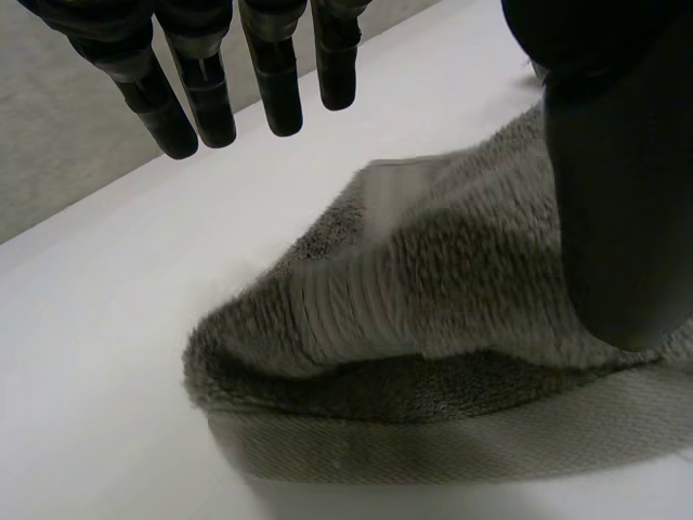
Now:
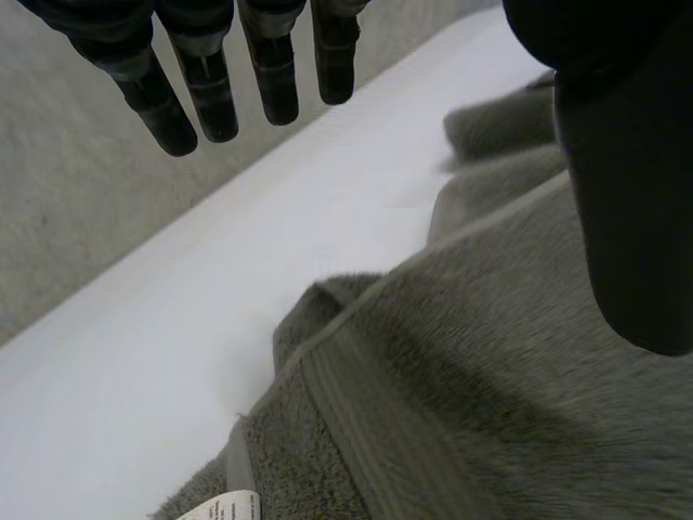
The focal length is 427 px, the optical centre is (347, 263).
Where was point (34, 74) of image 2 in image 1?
out of view
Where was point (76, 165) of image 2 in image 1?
[27, 96]
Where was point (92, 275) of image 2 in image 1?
[40, 217]
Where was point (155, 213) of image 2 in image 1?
[114, 159]
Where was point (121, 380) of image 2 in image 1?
[32, 319]
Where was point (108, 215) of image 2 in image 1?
[62, 155]
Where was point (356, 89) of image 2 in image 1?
hidden
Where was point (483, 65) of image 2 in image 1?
[470, 31]
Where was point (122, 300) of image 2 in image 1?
[61, 242]
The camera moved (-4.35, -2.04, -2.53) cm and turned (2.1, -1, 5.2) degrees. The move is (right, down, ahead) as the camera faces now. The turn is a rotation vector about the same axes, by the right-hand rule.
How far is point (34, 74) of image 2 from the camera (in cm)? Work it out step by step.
Same point in image 1: out of view, so can't triangulate
Depth by eye ≈ 52.1 cm
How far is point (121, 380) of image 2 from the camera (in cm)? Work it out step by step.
Same point in image 1: (32, 319)
Lens distortion: small
With the camera's turn undone = (32, 319) rotated by (-2.1, 1, -5.2) degrees = (48, 362)
Parallax in x = 48 − 121 = -73 px
Pixels from centre = 48 − 347 = -299 px
Depth = (focal length × move right − pixels from centre × move ahead) ÷ parallax = (427 × (-4.35) − (-299) × (-2.53)) ÷ (-73) = (-1857.45 − 756.47) ÷ (-73) = -2613.92 ÷ (-73) = 35.8 cm
